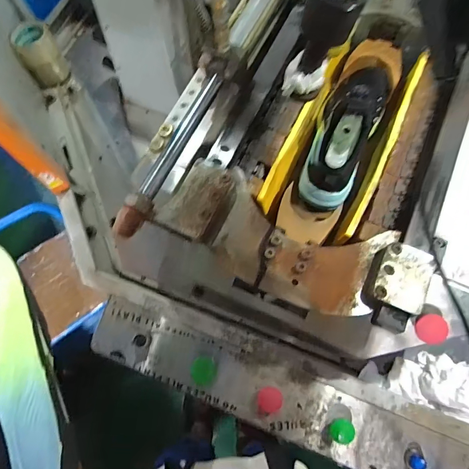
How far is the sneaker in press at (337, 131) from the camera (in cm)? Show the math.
Edges: (372, 66), (311, 210)
True size ≈ 26.1 cm
Apparent size = √((372 − 311)² + (210 − 66)²) = 156 px
Focal length ≈ 360 px
Depth = focal length × true size / apparent size = 360 × 26.1 / 156 = 60.2 cm
